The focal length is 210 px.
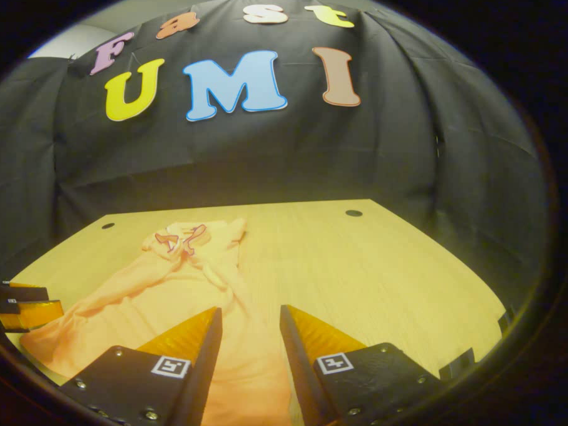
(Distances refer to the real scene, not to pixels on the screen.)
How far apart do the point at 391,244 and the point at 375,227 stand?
97 millimetres

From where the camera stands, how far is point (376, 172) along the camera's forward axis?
0.699 metres

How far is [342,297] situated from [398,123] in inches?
27.84

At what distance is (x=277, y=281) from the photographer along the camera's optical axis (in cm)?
30.2

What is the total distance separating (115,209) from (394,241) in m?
1.005

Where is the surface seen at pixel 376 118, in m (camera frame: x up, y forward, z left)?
(0.400, 0.620, -0.363)

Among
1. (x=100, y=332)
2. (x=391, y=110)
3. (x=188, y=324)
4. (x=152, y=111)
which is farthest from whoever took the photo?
(x=391, y=110)

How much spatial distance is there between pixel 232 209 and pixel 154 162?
35.8cm

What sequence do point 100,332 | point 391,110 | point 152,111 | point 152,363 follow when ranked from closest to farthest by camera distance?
point 152,363, point 100,332, point 152,111, point 391,110

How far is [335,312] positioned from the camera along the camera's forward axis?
0.762ft

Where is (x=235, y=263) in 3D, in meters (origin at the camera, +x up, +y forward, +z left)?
(-0.099, 0.331, 0.082)

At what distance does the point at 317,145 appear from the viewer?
2.126 feet

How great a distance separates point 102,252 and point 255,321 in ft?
1.454

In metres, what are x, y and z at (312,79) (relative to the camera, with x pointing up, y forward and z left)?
(0.522, 0.545, -0.127)

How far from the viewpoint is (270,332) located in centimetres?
20.1

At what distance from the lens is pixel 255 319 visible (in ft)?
0.718

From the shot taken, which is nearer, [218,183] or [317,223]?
[317,223]

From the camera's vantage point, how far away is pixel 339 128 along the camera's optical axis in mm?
632

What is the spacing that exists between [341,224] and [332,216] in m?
0.071

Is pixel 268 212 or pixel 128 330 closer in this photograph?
pixel 128 330

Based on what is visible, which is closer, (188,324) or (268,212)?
(188,324)

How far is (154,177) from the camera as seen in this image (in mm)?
620

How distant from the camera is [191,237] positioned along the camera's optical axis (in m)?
0.390
